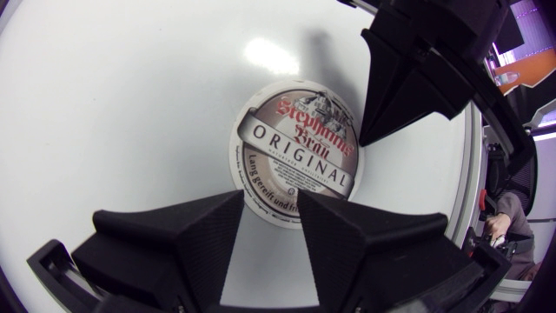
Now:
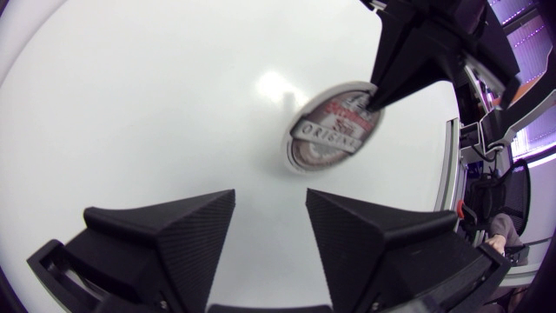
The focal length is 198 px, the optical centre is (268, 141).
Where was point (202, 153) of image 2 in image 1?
[114, 176]
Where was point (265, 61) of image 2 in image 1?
[208, 11]
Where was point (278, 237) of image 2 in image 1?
[245, 287]
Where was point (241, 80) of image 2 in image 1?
[167, 46]
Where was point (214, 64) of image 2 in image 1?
[130, 32]
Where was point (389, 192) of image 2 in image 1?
[409, 195]
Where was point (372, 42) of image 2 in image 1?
out of view
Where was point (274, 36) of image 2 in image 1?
out of view
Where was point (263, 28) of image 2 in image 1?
out of view
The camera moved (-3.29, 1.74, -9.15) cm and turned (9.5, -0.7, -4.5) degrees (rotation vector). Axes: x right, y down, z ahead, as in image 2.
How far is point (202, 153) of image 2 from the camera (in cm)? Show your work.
Same point in image 1: (114, 176)
Lens distortion: too large to triangulate
Depth by eye ≈ 18.2 cm
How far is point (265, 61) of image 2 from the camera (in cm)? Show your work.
Same point in image 1: (208, 11)
Lens distortion: too large to triangulate
Depth by eye ≈ 22.7 cm
